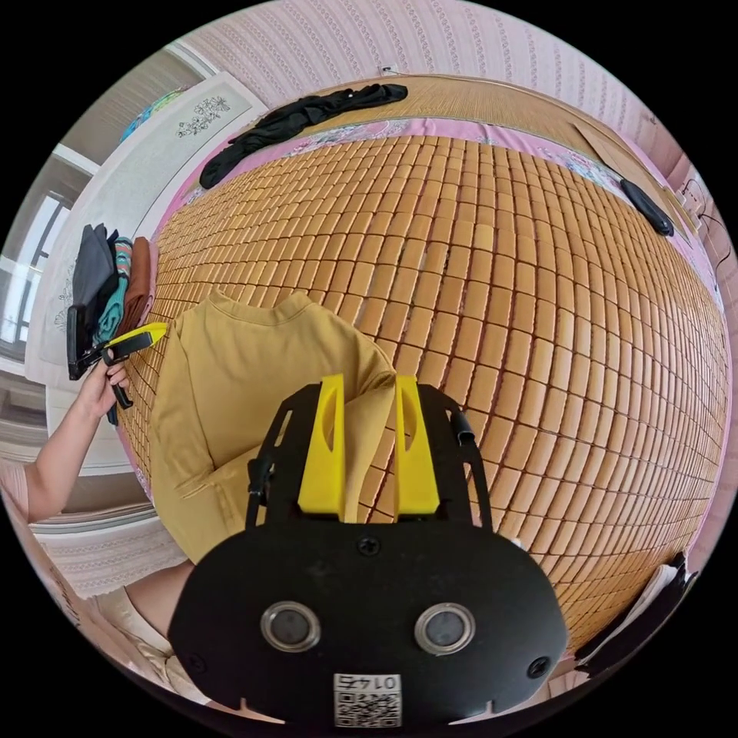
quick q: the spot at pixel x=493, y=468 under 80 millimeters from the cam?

nope

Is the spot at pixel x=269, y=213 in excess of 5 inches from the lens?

yep

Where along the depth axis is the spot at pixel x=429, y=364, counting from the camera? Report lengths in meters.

around 0.189 meters

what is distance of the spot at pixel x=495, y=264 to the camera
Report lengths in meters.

around 0.181 meters

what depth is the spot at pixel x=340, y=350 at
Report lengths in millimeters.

around 213 millimeters

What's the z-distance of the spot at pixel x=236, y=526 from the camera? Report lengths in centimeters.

around 21.6 centimeters

